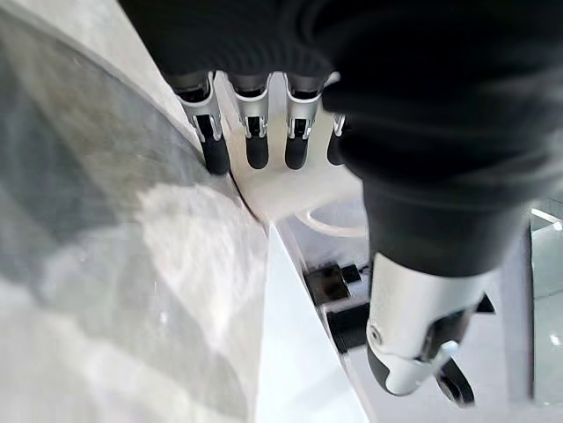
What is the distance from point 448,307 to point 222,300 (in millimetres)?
97

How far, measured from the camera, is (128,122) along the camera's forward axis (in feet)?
0.308

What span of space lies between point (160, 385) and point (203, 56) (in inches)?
3.41

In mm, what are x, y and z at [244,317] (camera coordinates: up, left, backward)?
(-50, 24, -155)

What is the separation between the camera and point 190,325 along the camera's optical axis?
0.101m

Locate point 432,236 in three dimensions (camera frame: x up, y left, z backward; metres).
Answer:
(-0.002, -0.034, -0.064)

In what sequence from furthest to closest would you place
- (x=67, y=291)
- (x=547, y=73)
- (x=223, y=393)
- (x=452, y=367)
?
(x=452, y=367), (x=223, y=393), (x=67, y=291), (x=547, y=73)

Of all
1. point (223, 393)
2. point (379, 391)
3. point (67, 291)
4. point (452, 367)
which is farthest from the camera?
point (379, 391)

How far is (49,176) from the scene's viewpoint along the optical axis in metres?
0.063

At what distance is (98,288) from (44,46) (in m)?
0.064

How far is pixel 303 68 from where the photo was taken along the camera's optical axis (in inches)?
2.50

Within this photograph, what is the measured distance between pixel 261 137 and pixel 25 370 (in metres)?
0.134

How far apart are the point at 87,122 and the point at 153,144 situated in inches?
1.18

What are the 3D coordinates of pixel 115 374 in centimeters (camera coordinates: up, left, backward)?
(-3.5, 4.0, -6.5)

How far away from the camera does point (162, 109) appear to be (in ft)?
0.389

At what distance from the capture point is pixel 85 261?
67 mm

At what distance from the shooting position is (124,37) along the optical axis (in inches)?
4.24

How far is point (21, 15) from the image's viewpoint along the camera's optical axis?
6.6 cm

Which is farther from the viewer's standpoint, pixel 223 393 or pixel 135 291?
pixel 223 393

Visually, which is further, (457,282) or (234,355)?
(234,355)

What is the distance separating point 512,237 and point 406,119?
0.039 metres

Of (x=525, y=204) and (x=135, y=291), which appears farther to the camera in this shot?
(x=135, y=291)

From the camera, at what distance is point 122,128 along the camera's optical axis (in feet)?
0.294
